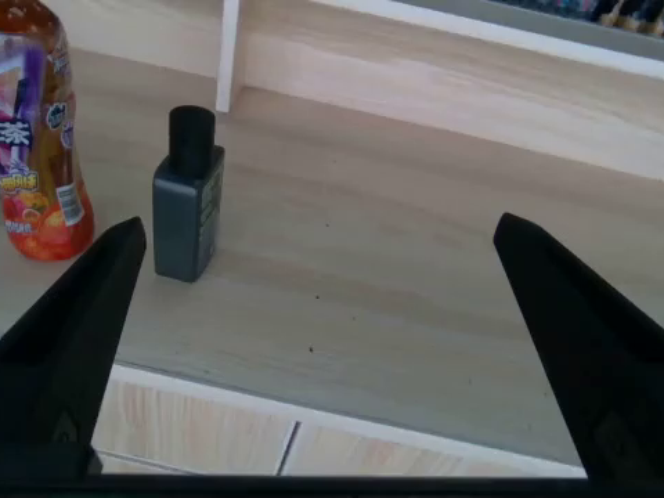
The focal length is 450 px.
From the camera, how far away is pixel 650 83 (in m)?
0.639

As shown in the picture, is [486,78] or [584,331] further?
[486,78]

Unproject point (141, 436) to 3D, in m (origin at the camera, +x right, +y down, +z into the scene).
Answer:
(-0.159, 0.157, 0.365)

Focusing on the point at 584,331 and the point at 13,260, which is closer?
the point at 584,331

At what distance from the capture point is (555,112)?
2.210 ft

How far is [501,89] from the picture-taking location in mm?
656

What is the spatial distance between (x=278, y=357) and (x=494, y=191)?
1.242ft

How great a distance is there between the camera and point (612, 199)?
2.116 feet

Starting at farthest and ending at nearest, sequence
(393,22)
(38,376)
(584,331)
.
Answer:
1. (393,22)
2. (584,331)
3. (38,376)

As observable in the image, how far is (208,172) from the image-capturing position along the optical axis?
31.4cm

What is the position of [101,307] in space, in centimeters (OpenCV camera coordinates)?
(-4.7, 1.2, 8.8)

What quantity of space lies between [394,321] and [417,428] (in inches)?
3.68

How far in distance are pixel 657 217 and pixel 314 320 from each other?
0.517 metres

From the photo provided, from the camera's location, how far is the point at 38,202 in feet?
1.013

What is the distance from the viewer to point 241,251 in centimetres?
41.5

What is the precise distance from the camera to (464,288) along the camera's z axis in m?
0.453

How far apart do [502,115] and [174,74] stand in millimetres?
477

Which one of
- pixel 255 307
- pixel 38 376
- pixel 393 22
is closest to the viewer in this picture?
pixel 38 376

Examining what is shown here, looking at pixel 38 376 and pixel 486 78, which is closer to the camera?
pixel 38 376

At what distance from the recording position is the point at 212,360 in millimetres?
328

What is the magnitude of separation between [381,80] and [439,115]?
4.01 inches

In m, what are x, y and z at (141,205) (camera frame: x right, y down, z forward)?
(-0.185, -0.042, 0.425)

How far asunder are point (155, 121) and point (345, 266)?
0.304 meters
